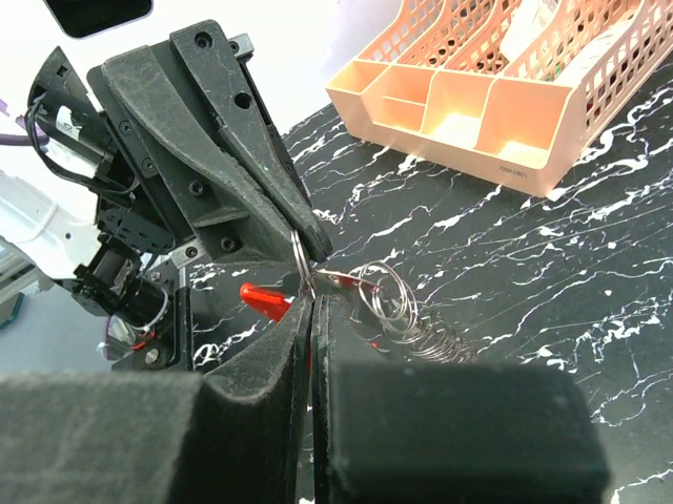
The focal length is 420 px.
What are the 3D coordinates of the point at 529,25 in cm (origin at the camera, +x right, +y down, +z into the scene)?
(23.0, -27.6, 48.9)

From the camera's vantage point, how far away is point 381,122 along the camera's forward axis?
1.819 ft

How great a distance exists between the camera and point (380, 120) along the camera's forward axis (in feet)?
1.816

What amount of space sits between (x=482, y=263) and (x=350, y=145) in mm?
304

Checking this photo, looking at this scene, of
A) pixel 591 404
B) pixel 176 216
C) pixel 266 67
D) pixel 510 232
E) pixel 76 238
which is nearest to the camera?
pixel 176 216

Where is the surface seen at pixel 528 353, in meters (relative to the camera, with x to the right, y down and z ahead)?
(0.157, 0.080, 0.338)

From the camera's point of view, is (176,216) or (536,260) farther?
(536,260)

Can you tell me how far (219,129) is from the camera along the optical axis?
0.173 metres

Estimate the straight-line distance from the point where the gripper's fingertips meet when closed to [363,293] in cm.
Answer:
29.8

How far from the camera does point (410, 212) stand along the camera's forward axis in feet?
1.606

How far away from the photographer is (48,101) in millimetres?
239

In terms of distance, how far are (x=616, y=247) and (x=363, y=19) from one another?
0.540 m

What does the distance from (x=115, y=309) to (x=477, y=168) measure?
0.466 m

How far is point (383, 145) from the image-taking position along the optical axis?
59.0 cm

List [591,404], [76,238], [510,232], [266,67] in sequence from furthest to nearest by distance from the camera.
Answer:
[266,67]
[76,238]
[510,232]
[591,404]

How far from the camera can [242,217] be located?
164 millimetres

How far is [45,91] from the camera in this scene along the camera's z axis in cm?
23.6

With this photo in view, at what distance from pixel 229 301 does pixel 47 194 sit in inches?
9.18

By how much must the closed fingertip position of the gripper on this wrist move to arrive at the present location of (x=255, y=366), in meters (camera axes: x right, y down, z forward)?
(-0.008, 0.005, -0.068)

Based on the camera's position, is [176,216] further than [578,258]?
No

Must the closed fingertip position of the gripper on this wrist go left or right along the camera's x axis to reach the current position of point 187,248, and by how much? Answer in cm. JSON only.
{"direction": "left", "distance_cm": 6.6}

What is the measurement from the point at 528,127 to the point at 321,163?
0.983ft

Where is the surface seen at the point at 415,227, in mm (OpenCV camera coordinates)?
(90, -33, 473)

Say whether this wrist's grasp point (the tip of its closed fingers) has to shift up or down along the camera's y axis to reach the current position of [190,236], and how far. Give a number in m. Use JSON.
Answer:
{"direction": "up", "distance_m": 0.026}

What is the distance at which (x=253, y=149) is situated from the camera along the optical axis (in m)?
0.162

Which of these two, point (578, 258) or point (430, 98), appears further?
point (430, 98)

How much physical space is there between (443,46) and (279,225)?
21.12 inches
